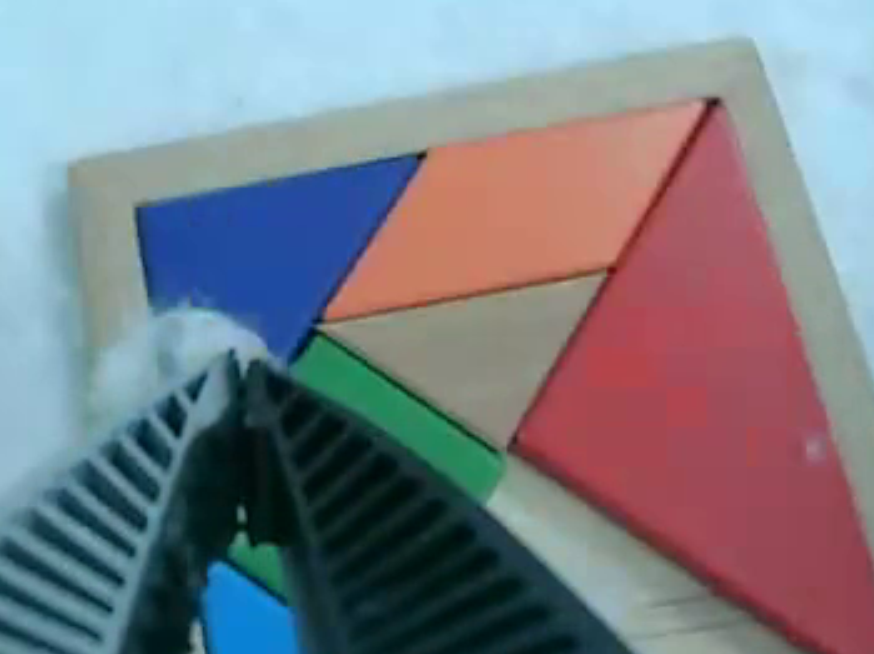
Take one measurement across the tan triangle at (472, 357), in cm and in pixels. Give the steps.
Real size ≈ 2.0 cm
Edge pixels: (463, 301), (488, 443)
Apparent size = sqrt((488 - 463)^2 + (443 - 301)^2) = 144 px
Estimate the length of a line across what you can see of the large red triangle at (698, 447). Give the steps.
Real size ≈ 3.8 cm
Edge pixels: (575, 488), (822, 407)
Apparent size = sqrt((822 - 575)^2 + (488 - 407)^2) = 260 px
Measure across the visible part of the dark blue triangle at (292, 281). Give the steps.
Real size ≈ 2.4 cm
Edge pixels: (274, 181), (304, 343)
Apparent size = sqrt((304 - 274)^2 + (343 - 181)^2) = 165 px
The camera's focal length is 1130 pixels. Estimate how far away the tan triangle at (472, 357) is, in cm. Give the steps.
Depth = focal length * real size / apparent size = 1130 * 2.0 / 144 = 15.7 cm
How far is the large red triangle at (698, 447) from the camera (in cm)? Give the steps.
Depth = focal length * real size / apparent size = 1130 * 3.8 / 260 = 16.5 cm
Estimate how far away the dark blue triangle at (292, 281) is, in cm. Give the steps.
Depth = focal length * real size / apparent size = 1130 * 2.4 / 165 = 16.4 cm
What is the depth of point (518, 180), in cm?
17.0
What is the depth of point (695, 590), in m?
0.163
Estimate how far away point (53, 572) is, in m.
0.096
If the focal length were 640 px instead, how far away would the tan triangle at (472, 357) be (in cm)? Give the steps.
Depth = focal length * real size / apparent size = 640 * 2.0 / 144 = 8.9 cm
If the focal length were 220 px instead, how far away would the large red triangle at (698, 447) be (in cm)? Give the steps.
Depth = focal length * real size / apparent size = 220 * 3.8 / 260 = 3.2 cm
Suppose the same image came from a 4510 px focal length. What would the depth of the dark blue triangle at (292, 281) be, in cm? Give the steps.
Depth = focal length * real size / apparent size = 4510 * 2.4 / 165 = 65.6 cm
